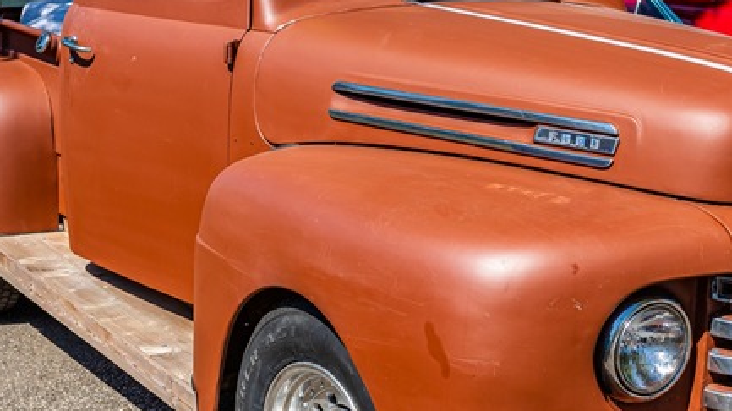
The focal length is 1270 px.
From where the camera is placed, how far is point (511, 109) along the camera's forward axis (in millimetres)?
3235

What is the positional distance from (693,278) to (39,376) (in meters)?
3.12

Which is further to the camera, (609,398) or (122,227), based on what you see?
(122,227)

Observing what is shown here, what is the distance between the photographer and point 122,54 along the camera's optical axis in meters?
4.35

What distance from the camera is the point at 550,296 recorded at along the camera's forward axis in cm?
258

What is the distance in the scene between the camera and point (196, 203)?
404 cm

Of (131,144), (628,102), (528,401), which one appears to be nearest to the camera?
(528,401)

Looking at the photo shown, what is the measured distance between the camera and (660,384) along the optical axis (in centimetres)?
271

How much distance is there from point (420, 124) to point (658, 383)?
3.41 ft

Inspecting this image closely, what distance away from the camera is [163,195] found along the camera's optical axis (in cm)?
419

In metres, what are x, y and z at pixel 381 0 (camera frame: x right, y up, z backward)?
(0.05, 0.65, -4.01)

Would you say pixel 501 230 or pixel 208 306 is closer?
pixel 501 230

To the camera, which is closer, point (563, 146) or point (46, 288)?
point (563, 146)

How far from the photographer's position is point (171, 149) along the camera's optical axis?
413 cm

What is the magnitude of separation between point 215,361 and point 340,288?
0.68 metres

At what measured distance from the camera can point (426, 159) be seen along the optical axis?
3.31 metres

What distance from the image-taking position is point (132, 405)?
4810 mm

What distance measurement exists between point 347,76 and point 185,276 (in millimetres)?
953

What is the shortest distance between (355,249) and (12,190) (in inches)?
102

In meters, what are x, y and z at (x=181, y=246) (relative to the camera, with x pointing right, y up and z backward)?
(-0.59, -0.13, -4.13)

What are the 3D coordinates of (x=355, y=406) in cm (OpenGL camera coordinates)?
(-2, -47, -296)

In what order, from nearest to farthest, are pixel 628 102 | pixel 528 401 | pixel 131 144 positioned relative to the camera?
pixel 528 401 < pixel 628 102 < pixel 131 144

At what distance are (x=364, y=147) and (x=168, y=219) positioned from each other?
96 cm
